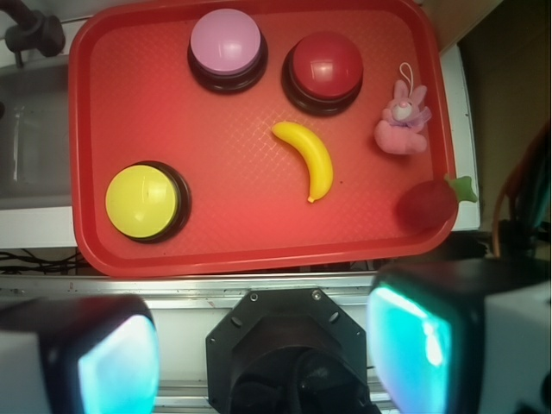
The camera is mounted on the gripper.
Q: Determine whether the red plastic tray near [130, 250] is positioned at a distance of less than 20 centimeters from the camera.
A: No.
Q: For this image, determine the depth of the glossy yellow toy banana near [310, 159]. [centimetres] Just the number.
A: 28.4
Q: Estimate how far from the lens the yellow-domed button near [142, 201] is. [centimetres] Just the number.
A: 26.8
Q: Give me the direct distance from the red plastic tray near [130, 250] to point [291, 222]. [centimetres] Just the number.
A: 17.4
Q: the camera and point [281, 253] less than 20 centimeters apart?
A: No.
